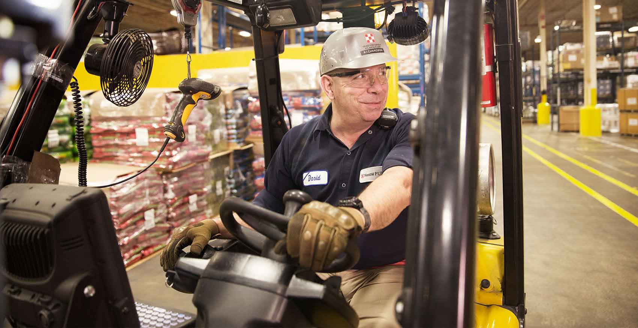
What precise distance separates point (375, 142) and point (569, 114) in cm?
1626

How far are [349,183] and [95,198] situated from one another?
1279mm

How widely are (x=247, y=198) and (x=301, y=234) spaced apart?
5505mm

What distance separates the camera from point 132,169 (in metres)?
4.52

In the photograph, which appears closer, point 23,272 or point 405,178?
point 23,272

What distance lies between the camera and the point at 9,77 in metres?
2.70

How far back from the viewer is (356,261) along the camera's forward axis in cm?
117

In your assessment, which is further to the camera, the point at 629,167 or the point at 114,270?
the point at 629,167

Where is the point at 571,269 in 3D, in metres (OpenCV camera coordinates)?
(2.43, 1.02, 4.40)

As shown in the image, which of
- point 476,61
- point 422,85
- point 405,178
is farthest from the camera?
point 422,85

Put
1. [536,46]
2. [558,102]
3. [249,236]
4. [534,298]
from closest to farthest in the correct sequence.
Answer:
[249,236], [534,298], [558,102], [536,46]

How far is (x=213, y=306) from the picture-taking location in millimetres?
1173

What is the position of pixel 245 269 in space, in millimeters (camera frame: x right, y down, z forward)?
(-190, 273, 1183)

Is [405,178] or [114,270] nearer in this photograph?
[114,270]

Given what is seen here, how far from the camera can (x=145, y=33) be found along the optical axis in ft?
5.82

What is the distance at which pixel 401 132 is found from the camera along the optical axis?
220 cm

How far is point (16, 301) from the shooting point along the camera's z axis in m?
1.18

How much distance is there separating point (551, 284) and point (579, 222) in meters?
2.12

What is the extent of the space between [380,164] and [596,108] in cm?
1484

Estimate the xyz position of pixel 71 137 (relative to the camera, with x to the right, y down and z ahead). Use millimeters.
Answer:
(-2667, -287, 4918)

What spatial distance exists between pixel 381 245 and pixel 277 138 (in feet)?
3.09

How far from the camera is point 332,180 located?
2.25 m

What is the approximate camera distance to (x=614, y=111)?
15320mm
